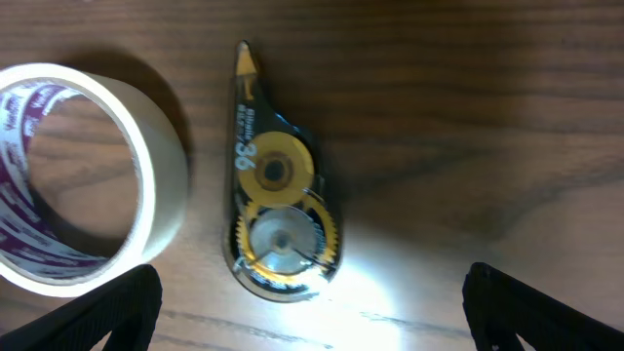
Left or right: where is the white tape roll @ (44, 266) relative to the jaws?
left
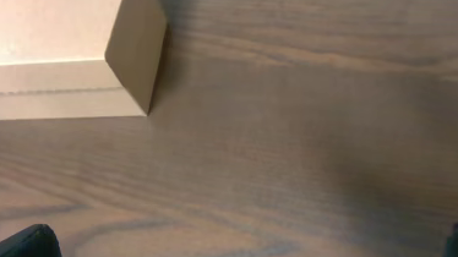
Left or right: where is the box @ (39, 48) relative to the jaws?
left
